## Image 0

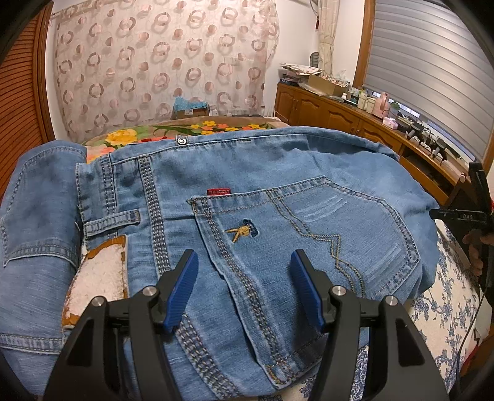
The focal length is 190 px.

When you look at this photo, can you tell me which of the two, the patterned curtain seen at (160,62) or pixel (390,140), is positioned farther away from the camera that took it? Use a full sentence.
Measured from the camera, the farther of the patterned curtain seen at (160,62) and pixel (390,140) is the patterned curtain seen at (160,62).

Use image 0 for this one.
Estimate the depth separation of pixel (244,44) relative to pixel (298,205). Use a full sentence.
The distance from the camera to pixel (244,44) minus the distance to pixel (298,205) comes out to 117.2 centimeters.

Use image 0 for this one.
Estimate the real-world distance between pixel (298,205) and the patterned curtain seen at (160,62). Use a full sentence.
Going straight from pixel (298,205) to the patterned curtain seen at (160,62) covers 181.9 centimeters.

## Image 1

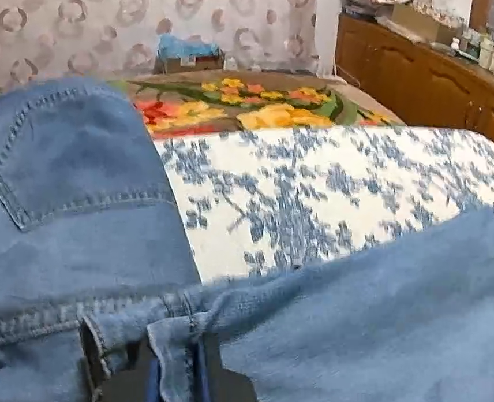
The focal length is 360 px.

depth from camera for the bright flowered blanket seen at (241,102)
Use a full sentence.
The bright flowered blanket seen at (241,102) sits 113.8 centimeters from the camera.

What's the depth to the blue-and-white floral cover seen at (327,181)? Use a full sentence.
In this image, the depth of the blue-and-white floral cover seen at (327,181) is roughly 31.3 centimeters.

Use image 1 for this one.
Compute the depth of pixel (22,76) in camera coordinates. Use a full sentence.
The distance between the camera and pixel (22,76) comes out to 155.2 centimeters.

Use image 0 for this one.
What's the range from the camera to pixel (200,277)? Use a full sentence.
Pixel (200,277) sits 10.7 centimeters from the camera.

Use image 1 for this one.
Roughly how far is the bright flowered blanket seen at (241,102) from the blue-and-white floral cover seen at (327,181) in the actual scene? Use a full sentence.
The blue-and-white floral cover seen at (327,181) lies at a distance from the bright flowered blanket seen at (241,102) of about 88.5 centimeters.

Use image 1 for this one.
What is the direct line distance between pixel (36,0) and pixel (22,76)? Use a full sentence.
The straight-line distance between pixel (36,0) and pixel (22,76) is 43.7 centimeters.

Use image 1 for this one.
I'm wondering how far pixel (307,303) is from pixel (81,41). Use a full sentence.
The distance from pixel (81,41) to pixel (307,303) is 190.9 centimeters.

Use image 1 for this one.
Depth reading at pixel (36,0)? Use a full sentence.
The distance between the camera and pixel (36,0) comes out to 135.7 centimeters.

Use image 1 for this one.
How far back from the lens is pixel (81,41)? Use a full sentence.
From the lens, pixel (81,41) is about 159.4 centimeters away.

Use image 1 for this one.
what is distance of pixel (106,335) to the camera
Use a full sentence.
Pixel (106,335) has a depth from the camera of 10.3 centimeters.

